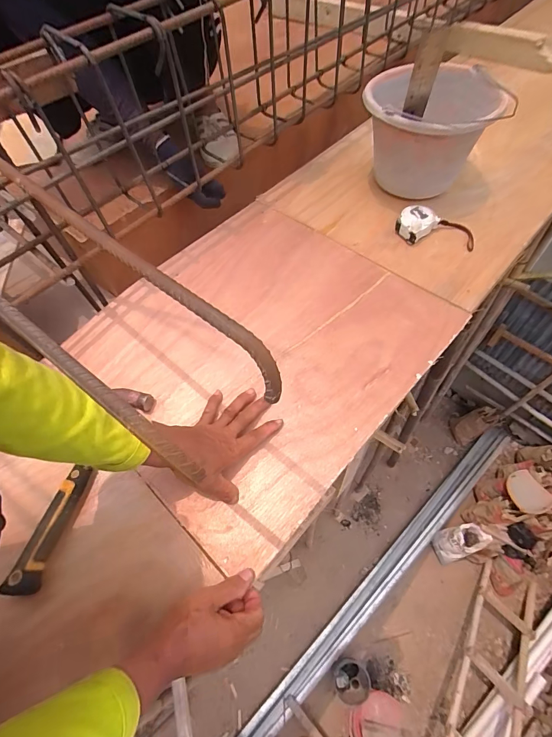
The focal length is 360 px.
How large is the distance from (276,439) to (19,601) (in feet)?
1.183

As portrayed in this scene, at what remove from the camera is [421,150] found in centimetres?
65.2

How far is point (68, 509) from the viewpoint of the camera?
0.469 meters

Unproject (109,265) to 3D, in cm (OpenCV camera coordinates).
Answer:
(-41.8, -25.9, 90.0)

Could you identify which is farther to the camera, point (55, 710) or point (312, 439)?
point (312, 439)

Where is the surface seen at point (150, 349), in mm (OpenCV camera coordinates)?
(-209, -31, 596)

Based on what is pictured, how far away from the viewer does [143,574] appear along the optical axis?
432mm

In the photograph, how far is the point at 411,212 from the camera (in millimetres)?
694

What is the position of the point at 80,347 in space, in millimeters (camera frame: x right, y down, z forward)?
(-337, -36, 616)

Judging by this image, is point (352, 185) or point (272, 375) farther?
point (352, 185)

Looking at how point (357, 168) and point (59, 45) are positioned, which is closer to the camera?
point (59, 45)

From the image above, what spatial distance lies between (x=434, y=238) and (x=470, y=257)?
7.8 centimetres

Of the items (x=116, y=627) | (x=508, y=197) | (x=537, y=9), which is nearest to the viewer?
(x=116, y=627)

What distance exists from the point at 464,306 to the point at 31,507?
0.725 meters

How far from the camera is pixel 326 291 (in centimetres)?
63.9

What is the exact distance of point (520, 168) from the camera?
2.691 feet

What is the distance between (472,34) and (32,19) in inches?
47.63

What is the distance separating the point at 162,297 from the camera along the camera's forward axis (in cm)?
64.2

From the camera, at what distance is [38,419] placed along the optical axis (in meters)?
0.305

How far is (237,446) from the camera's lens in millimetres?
470

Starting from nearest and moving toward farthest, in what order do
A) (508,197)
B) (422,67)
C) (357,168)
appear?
(422,67) → (508,197) → (357,168)

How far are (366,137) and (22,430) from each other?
38.50 inches

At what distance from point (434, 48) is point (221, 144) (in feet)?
1.731
